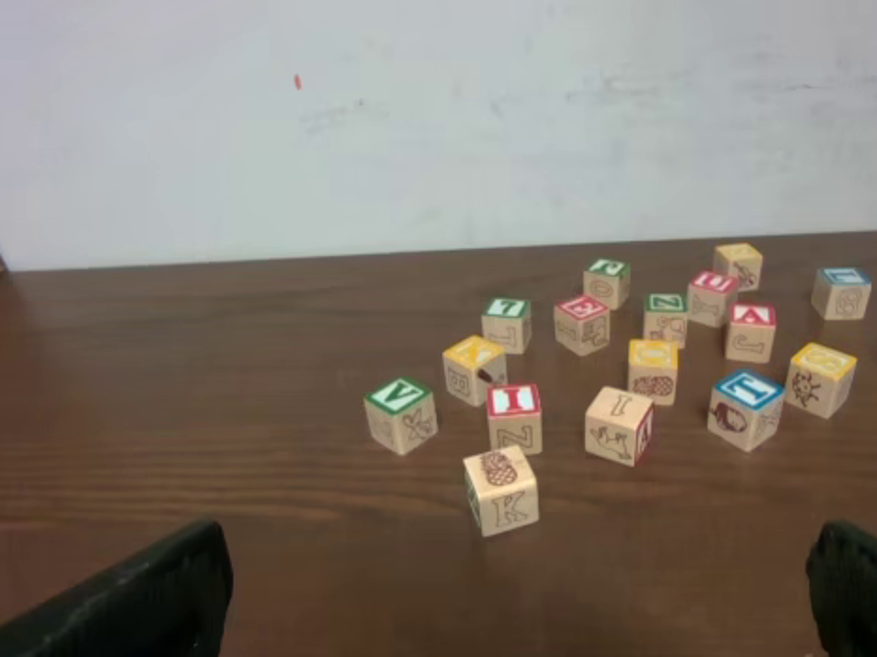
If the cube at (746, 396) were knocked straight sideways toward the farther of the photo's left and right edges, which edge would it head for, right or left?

left

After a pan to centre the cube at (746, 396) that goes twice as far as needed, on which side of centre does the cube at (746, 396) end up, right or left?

left

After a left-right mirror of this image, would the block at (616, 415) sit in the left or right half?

left

